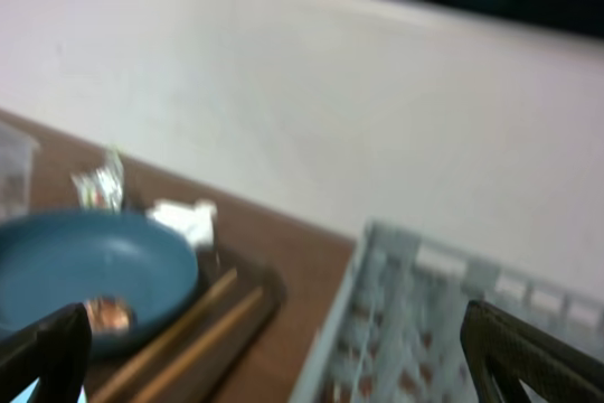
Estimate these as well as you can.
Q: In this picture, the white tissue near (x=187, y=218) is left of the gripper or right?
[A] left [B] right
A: A
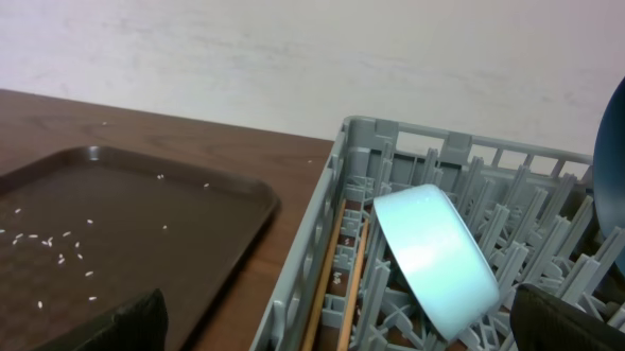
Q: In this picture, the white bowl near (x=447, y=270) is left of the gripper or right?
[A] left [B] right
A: B
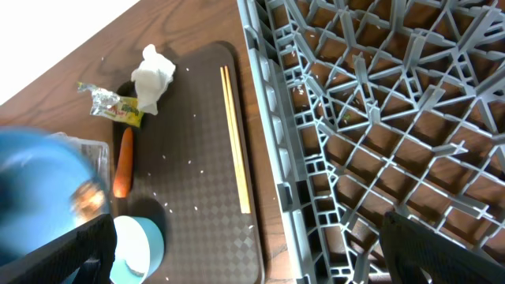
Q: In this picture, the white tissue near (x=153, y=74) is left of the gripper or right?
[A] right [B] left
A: B
